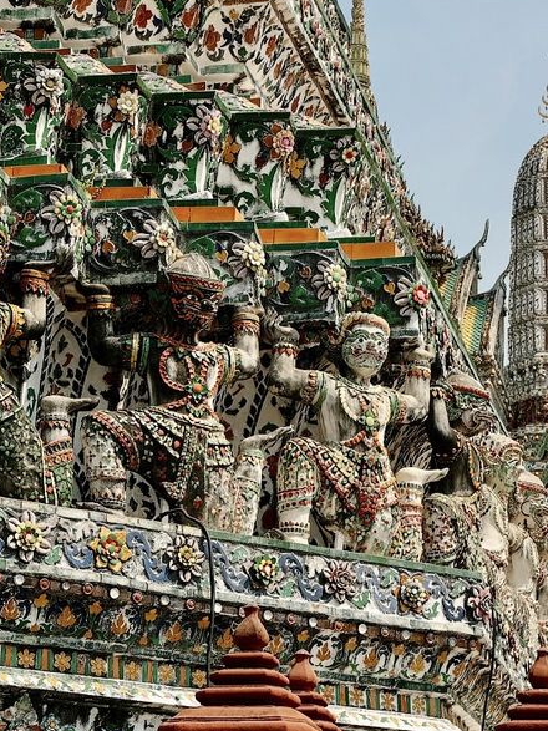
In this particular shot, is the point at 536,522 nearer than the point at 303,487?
No

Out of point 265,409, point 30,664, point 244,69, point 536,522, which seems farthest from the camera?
point 536,522

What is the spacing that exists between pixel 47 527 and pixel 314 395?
2.59 metres

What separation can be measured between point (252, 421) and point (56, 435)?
232 cm

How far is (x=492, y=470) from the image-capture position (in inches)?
638

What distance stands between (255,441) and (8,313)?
1.96 meters

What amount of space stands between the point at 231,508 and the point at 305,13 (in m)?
6.45

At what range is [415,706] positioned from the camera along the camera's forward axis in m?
12.9

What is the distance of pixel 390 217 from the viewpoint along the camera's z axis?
19.5m

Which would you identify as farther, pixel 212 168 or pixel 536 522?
pixel 536 522

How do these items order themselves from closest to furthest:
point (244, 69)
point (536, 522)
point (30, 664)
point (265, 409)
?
point (30, 664)
point (265, 409)
point (244, 69)
point (536, 522)

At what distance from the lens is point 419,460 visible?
48.9 ft

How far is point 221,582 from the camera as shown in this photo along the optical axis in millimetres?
11801

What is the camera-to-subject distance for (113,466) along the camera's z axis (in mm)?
11904

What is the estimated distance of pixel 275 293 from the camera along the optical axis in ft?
44.8

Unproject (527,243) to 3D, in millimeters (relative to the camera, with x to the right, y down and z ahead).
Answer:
(5022, -2417, 40056)

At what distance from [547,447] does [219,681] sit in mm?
30664

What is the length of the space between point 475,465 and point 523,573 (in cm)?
287

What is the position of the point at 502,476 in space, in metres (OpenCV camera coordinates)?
(1.84, 0.89, 16.34)

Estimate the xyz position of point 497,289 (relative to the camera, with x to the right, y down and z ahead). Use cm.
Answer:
(371, -126, 3357)

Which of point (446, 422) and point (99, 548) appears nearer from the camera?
point (99, 548)

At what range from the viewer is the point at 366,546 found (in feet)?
42.4

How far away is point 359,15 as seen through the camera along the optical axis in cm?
3232
